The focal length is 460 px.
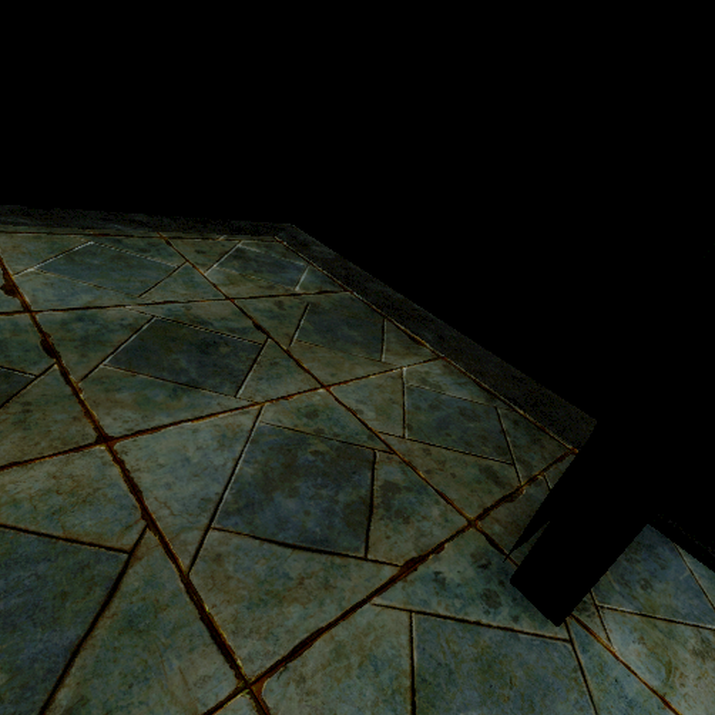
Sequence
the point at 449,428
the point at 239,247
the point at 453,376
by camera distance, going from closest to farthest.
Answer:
the point at 449,428 < the point at 453,376 < the point at 239,247

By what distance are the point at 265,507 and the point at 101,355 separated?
4.38 feet

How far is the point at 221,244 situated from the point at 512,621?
3977mm

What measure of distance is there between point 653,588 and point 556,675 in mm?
848

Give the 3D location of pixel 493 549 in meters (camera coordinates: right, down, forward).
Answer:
(0.64, 0.90, 2.04)

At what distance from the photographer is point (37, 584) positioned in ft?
4.89

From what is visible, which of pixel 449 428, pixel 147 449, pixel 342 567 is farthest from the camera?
pixel 449 428

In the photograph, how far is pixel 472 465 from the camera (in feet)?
8.35

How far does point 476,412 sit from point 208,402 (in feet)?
5.61

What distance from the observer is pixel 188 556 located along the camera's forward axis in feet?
5.53

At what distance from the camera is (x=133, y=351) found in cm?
269

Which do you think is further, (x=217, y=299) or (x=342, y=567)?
(x=217, y=299)

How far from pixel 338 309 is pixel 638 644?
300 cm

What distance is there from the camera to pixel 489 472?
99.5 inches

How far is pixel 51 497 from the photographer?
1.77 m

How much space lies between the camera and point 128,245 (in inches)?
154

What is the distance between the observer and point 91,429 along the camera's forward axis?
211 centimetres

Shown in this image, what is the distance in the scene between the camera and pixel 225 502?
193 centimetres

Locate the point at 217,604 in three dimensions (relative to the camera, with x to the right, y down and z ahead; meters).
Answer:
(-0.47, 0.84, 1.55)

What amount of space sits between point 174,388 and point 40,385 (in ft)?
1.86

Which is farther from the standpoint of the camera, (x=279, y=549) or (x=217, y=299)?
(x=217, y=299)

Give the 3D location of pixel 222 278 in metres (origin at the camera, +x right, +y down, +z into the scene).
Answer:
(-1.07, -0.63, 3.86)

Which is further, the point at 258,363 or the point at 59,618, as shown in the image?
the point at 258,363
